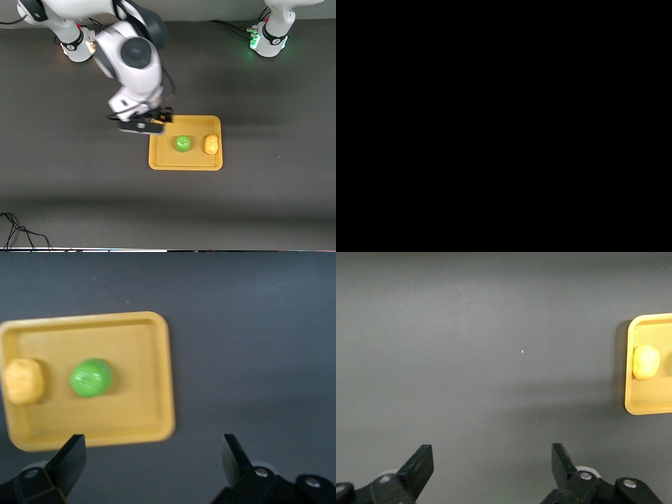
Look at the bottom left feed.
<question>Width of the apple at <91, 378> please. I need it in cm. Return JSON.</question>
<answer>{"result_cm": 7.9}</answer>
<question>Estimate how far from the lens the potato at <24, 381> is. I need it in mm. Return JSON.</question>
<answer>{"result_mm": 440}</answer>
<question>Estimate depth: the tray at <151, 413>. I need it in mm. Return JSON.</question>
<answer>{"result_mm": 504}</answer>
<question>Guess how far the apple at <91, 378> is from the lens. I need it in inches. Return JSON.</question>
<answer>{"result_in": 17.0}</answer>
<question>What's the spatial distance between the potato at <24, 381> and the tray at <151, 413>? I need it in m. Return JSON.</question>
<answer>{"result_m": 0.258}</answer>
